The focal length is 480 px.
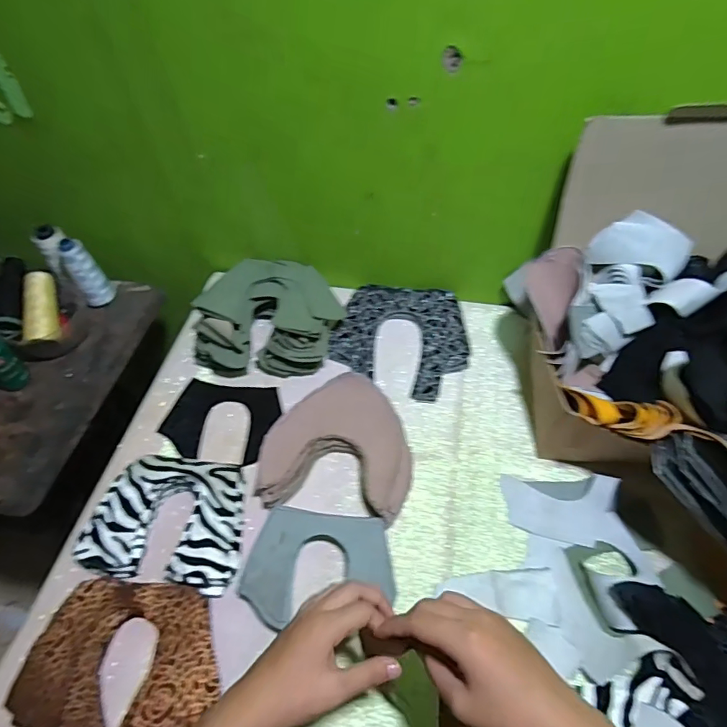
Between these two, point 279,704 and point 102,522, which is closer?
point 279,704

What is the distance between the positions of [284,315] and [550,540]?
0.423 meters

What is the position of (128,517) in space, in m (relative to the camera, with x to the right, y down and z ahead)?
(-0.255, 0.168, 0.525)

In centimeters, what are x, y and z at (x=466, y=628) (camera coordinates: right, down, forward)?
(6.9, 17.7, 32.3)

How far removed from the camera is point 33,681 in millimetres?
448

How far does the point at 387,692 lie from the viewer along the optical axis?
454mm

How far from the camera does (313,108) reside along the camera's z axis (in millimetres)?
546

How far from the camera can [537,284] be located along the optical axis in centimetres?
57.1

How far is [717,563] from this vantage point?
478 mm

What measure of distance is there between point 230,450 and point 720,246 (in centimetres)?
63.1

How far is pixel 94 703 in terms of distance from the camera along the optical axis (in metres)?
0.451

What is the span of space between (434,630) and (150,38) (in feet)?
2.122

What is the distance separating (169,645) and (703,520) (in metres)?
0.507

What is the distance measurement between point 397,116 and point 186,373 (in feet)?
1.389

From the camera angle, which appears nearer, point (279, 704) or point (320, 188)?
point (279, 704)

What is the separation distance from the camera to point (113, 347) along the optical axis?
72.9cm

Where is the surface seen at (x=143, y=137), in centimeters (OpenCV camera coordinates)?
(-29.0, -29.8, 63.7)

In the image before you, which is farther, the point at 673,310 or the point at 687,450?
the point at 673,310

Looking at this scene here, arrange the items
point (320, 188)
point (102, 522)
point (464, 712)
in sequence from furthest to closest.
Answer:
1. point (320, 188)
2. point (102, 522)
3. point (464, 712)

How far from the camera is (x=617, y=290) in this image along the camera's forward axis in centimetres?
53.8

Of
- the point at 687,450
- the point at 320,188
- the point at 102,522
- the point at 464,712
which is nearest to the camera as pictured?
the point at 464,712

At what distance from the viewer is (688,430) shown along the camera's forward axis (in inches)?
17.98

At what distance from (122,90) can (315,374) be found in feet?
1.405
